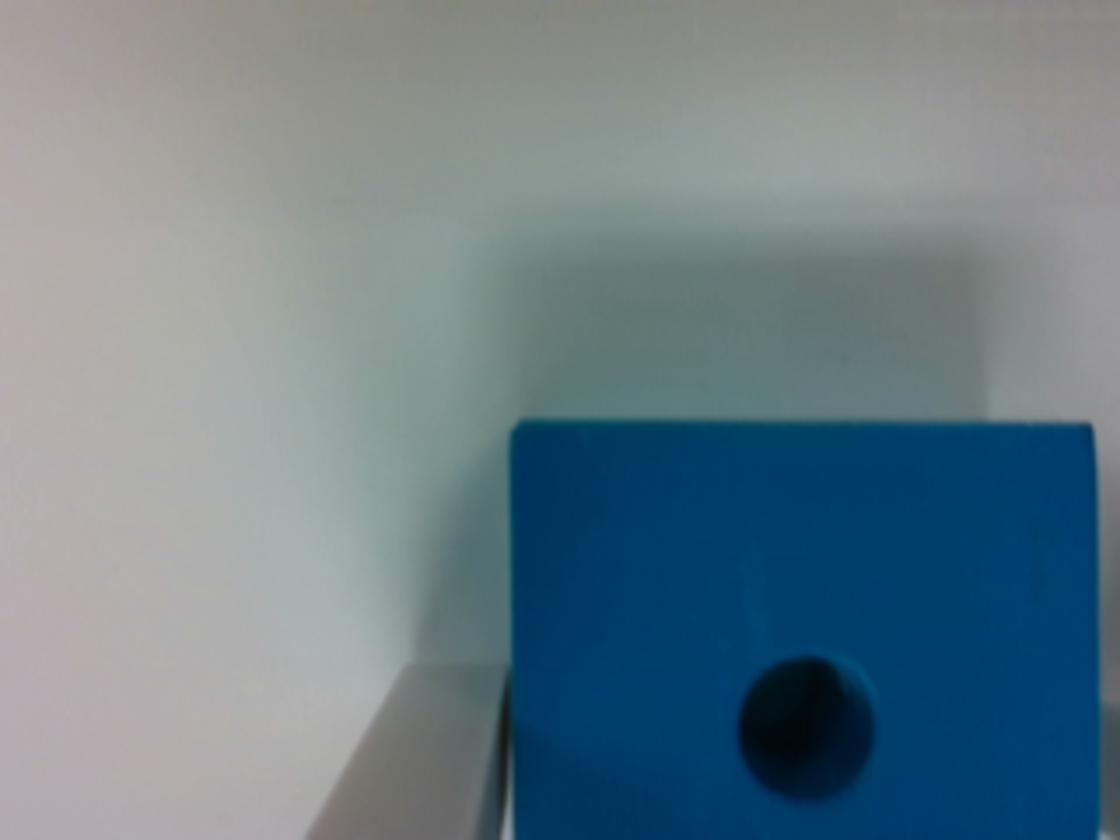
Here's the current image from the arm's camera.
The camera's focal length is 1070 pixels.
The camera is 0.149 meters above the table.
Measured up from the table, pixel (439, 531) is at 0.000 meters.
